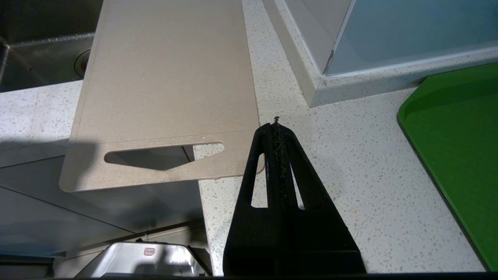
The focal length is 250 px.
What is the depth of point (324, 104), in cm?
35.8
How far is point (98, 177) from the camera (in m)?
0.302
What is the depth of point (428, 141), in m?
0.337
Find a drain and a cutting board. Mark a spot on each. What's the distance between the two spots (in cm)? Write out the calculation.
Drain: at (80, 61), depth: about 66.0 cm
Cutting board: at (166, 96), depth: about 35.7 cm
Difference in the image plane: about 36.4 cm
Depth difference = 66.0 - 35.7 = 30.3 cm
Straight-line distance = sqrt(difference in the image plane^2 + depth difference^2) = sqrt(36.4^2 + 30.3^2) = 47.4 cm
